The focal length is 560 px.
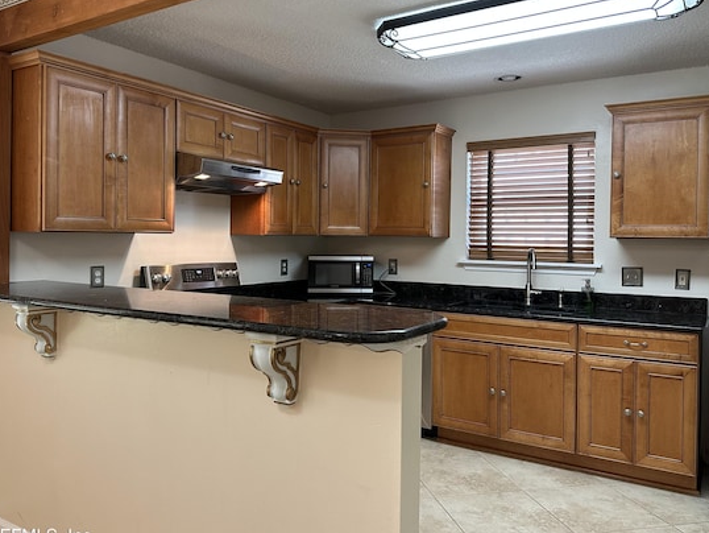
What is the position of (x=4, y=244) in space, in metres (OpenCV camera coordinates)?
(-1.65, -0.10, 2.64)

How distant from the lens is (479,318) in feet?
12.1

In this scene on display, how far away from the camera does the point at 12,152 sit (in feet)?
8.64

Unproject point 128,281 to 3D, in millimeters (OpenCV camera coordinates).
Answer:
(-1320, 87, 3287)

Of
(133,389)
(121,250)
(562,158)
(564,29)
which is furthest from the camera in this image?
(562,158)

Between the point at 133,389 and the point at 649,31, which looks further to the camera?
the point at 649,31

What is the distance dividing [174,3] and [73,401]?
163 cm

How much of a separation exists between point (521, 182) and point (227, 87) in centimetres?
221

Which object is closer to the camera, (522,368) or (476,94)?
(522,368)

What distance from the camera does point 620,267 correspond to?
148 inches

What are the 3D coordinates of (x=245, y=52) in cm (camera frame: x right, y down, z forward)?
(-63, -124, 323)

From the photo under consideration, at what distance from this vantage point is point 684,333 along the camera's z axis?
3.08 m

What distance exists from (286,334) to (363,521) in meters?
0.58

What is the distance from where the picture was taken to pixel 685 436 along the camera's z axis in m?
3.08

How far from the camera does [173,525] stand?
203 centimetres

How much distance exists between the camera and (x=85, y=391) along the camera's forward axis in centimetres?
228

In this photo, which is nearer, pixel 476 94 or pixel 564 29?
pixel 564 29

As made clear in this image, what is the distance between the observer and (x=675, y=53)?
3.19m

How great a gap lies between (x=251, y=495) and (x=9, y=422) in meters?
1.44

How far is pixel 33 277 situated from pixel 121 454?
1.20 meters

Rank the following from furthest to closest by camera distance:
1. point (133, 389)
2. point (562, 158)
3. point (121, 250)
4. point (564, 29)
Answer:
1. point (562, 158)
2. point (121, 250)
3. point (564, 29)
4. point (133, 389)

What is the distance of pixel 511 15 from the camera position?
8.15ft

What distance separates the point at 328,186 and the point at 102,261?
1.81 metres
